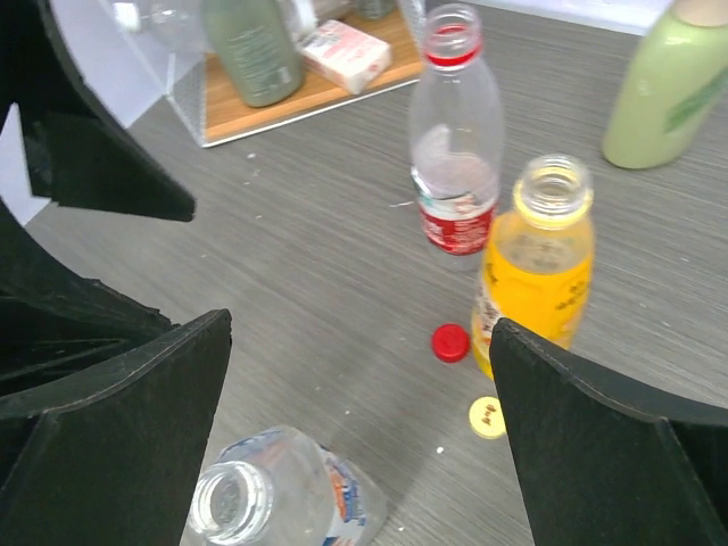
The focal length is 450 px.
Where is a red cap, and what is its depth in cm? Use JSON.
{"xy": [451, 340], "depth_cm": 36.8}
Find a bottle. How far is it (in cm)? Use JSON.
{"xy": [456, 110], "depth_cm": 25.8}
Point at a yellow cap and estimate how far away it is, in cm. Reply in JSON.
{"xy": [486, 414], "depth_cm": 33.5}
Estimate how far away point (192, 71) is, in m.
0.630
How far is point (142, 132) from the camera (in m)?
0.611
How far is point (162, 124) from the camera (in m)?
0.610
